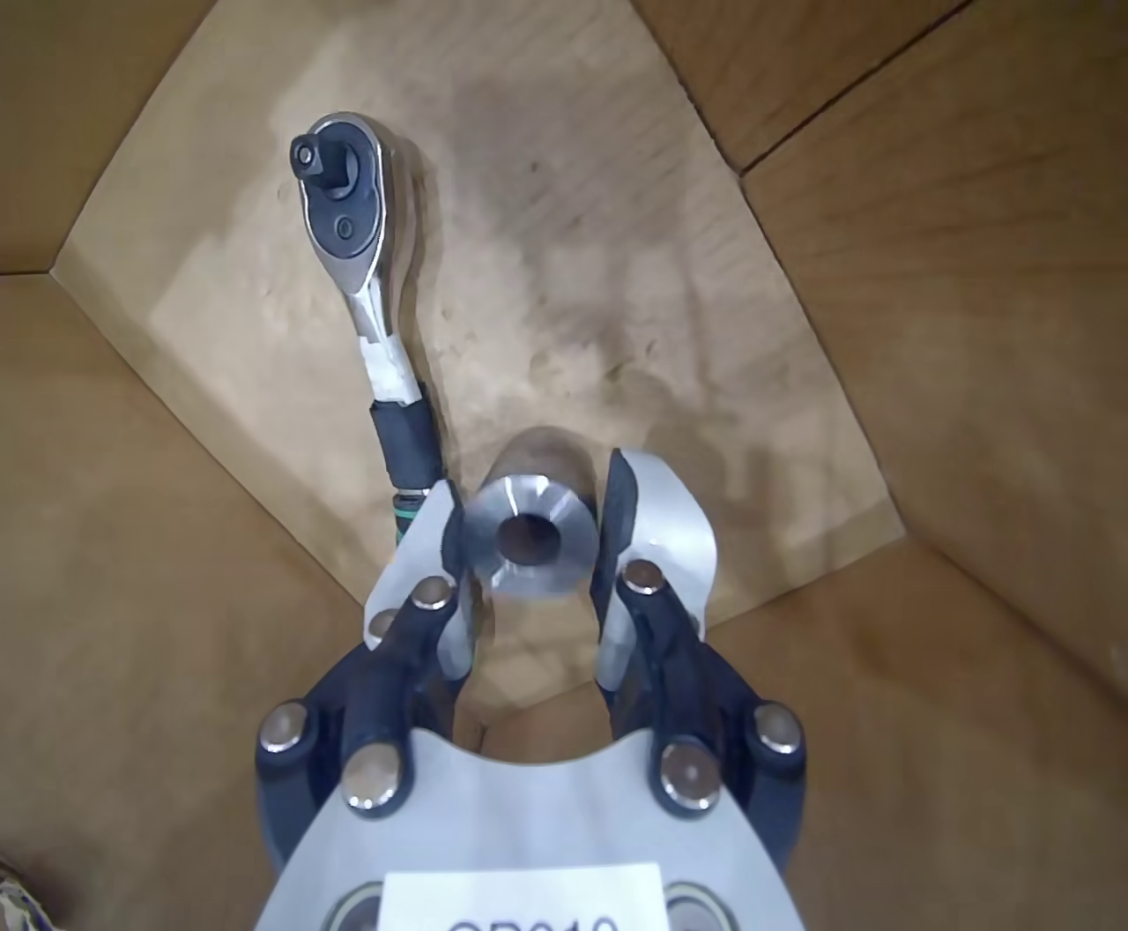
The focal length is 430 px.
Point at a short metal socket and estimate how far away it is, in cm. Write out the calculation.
Position in the image: (529, 537)
Opposite edges: (465, 512), (595, 512)
Size in the image = 595 - 465 = 130 px
Real size ≈ 3.3 cm
Distance = focal length * real size / size in the image = 430 * 3.3 / 130 = 10.9 cm
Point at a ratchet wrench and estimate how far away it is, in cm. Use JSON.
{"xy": [342, 220], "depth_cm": 11.7}
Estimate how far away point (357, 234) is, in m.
0.12
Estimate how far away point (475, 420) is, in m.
0.16
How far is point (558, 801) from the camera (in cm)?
5.7
